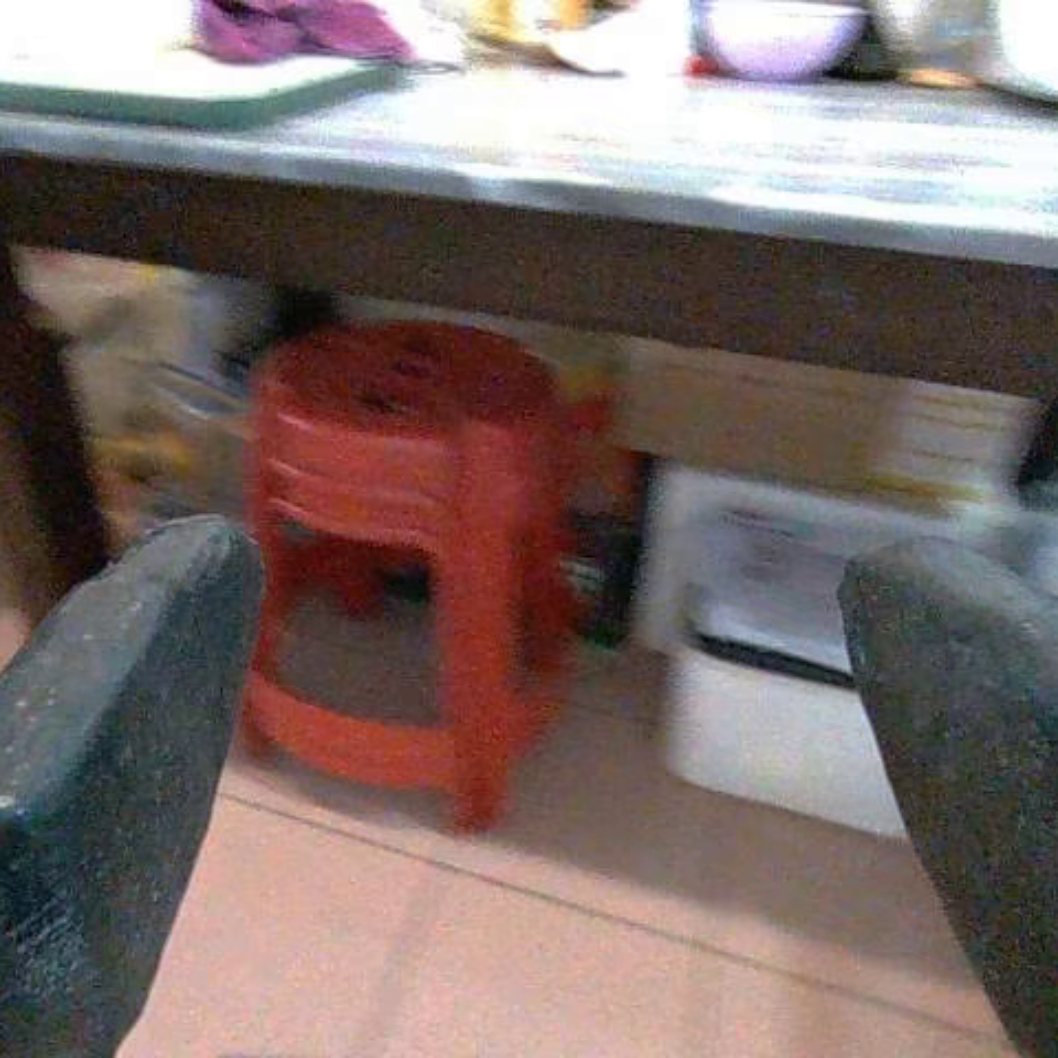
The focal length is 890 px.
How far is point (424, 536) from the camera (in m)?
0.773
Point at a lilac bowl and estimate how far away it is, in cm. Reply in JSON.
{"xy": [754, 38], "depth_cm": 81.4}
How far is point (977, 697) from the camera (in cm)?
7.6
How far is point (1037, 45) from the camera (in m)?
0.706
